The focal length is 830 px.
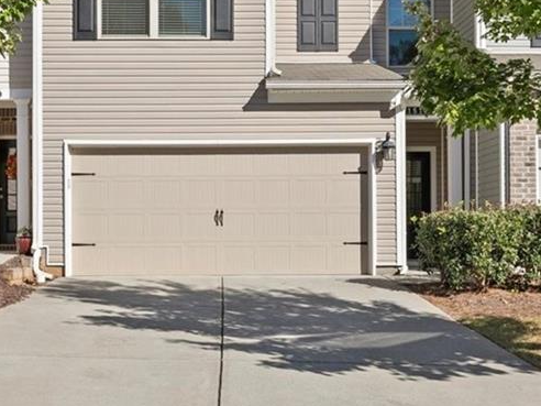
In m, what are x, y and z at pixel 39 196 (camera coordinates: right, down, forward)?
(-3.83, -0.11, 13.43)

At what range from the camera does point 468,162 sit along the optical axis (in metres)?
16.0

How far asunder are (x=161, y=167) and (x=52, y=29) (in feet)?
9.57

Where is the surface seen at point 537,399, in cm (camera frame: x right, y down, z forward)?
(208, 154, 669)

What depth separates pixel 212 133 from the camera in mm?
13759

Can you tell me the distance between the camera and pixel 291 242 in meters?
14.0

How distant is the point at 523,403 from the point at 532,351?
205cm

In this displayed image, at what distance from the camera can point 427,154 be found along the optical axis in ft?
56.4

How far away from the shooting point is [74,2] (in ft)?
43.9

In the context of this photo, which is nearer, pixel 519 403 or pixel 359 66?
pixel 519 403

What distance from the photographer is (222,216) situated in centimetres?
1383

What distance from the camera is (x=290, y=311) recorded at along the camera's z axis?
10.6 m

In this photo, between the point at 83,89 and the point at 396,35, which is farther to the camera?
the point at 396,35

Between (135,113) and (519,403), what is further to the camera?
(135,113)

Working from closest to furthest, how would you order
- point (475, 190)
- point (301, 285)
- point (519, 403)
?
point (519, 403)
point (301, 285)
point (475, 190)

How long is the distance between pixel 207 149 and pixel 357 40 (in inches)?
138

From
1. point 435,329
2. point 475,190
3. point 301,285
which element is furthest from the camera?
point 475,190

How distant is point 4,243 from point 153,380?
10.9m

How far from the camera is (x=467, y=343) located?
8800mm

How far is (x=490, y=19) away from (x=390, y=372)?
3326 mm

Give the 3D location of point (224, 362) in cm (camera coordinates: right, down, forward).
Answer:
(-43, 148, 769)

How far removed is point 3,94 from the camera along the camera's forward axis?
13.7 metres

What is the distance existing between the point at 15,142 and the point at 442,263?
898cm
